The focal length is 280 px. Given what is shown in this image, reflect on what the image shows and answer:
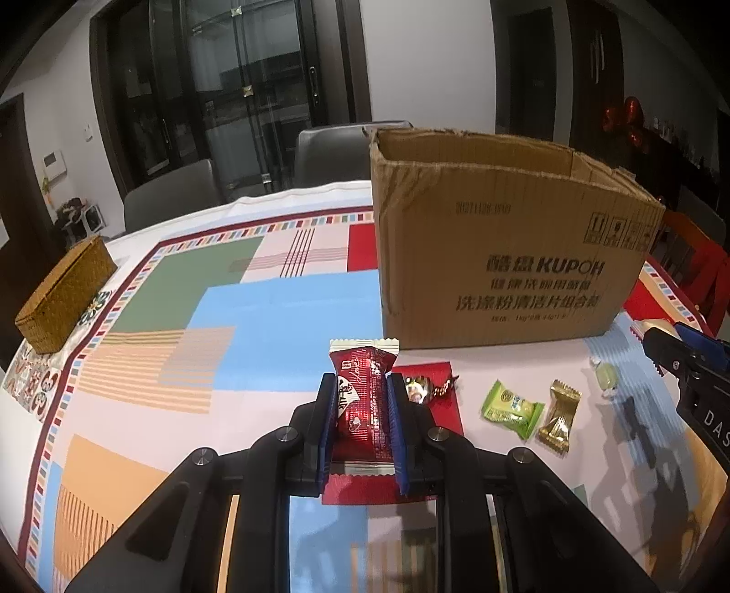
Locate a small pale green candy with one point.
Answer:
(604,378)

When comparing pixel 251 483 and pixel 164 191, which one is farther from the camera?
pixel 164 191

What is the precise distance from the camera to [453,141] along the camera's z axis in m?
0.227

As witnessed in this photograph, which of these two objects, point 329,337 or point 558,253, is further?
point 329,337

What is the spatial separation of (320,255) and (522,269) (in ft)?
0.824

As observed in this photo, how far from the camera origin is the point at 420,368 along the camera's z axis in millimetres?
210

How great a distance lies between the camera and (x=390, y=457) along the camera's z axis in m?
0.095

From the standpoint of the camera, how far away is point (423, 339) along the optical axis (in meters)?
0.215

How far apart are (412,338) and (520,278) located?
9.3cm

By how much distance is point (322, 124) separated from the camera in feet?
3.724

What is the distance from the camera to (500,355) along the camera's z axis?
0.213 m

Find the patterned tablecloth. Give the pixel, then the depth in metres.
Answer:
[256, 310], 0.282 metres

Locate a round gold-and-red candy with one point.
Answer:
(421, 388)

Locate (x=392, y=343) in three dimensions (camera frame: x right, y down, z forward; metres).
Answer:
(0.014, 0.015, 0.128)

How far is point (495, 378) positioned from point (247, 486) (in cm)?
19.7

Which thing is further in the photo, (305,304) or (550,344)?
(305,304)

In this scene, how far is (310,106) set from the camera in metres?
1.056

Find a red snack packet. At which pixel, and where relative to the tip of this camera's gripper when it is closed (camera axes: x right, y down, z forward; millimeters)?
(362,402), offset (0, 0, -26)

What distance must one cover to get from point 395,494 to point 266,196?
60.6cm

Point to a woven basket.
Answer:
(63, 297)

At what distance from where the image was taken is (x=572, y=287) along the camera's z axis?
166mm

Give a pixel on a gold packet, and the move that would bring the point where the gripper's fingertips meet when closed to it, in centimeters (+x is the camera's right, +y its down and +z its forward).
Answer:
(559, 421), offset (14.1, 4.5, 2.2)

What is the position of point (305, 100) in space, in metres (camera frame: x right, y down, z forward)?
(-0.272, -1.011, 1.053)
